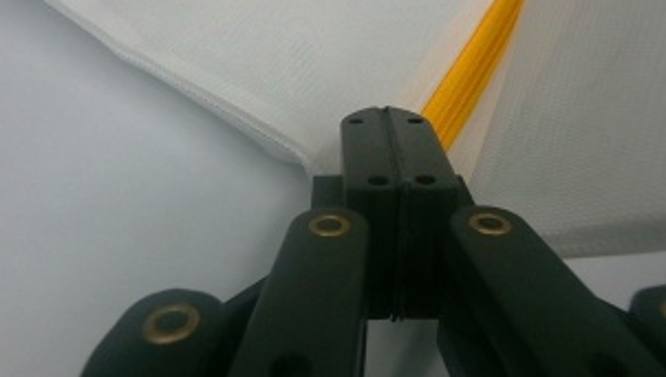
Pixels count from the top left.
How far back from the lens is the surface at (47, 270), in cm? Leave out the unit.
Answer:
10.1
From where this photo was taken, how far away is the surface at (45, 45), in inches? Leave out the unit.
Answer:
5.0
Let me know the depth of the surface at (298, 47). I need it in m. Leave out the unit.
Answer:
0.126
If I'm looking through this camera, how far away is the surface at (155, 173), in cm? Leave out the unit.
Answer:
11.1
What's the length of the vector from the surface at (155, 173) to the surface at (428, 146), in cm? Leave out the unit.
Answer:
6.7
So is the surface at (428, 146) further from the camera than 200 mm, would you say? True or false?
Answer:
False.
